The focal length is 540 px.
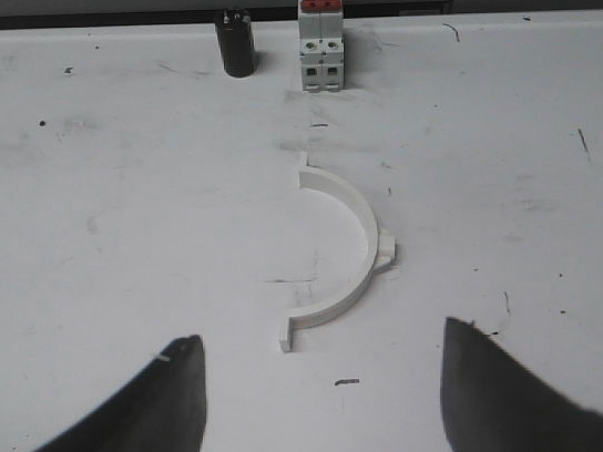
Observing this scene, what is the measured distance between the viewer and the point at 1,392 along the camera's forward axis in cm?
34.8

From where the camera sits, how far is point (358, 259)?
1.260 ft

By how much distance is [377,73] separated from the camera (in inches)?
18.99

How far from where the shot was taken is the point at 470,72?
18.76 inches

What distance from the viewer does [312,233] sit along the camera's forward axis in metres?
0.398

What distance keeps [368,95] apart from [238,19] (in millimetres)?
124

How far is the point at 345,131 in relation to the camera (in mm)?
449

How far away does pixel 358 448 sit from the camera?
1.040 ft

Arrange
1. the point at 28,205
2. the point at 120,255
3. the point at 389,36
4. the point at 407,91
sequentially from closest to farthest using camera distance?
the point at 120,255 → the point at 28,205 → the point at 407,91 → the point at 389,36

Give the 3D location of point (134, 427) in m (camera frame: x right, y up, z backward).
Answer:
(-0.024, -0.029, -0.080)

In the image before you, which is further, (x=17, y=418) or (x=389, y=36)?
(x=389, y=36)

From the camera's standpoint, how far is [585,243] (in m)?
0.379

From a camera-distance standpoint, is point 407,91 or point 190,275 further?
point 407,91

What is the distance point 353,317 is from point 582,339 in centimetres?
14.5

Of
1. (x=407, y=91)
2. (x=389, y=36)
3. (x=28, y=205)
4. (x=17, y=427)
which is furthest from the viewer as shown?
(x=389, y=36)

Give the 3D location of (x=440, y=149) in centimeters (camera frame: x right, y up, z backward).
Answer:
(11.1, 6.1, -43.3)

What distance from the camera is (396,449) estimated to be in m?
0.315

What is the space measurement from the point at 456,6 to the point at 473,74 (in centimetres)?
9.0

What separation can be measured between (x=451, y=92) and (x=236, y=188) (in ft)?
0.664

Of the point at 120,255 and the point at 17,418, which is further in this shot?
the point at 120,255

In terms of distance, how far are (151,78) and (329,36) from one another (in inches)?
6.60

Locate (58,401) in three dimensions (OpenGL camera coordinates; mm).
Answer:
(-149, -108, -343)

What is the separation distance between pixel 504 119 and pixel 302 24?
0.181m
